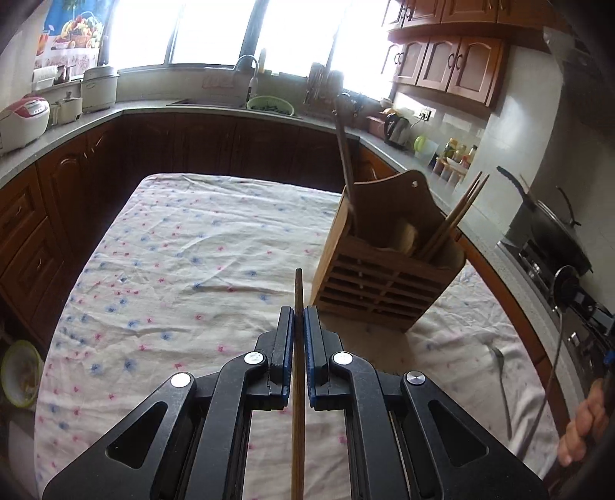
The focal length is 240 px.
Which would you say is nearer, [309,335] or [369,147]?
[309,335]

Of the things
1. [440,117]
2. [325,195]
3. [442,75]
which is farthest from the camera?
[440,117]

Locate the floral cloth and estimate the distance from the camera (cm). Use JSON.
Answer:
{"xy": [192, 246], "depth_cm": 31.4}

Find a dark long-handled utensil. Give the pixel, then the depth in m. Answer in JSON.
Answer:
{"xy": [344, 154], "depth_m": 0.217}

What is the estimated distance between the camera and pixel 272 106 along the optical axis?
1.344m

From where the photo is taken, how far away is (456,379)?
23.5 cm

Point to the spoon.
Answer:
[554, 369]

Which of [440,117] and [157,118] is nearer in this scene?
[157,118]

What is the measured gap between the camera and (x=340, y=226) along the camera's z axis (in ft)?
0.725

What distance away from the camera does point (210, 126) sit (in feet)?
3.598

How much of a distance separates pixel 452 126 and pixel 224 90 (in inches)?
62.49

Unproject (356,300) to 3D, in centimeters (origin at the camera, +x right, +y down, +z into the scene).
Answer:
(6.8, 5.4, 25.8)

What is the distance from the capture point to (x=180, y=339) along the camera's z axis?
0.209m

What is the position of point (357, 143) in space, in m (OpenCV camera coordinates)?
(0.362, -0.638, 1.258)

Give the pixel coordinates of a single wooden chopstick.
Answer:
(298, 369)

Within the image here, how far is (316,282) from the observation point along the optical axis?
0.284 metres

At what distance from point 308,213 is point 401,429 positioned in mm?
425

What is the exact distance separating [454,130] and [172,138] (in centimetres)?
170.1

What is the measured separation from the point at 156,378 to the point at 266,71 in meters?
1.857

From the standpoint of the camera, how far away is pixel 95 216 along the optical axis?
91.3 centimetres

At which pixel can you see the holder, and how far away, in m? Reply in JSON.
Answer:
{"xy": [384, 277], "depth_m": 0.232}

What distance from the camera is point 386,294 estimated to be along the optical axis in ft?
0.819
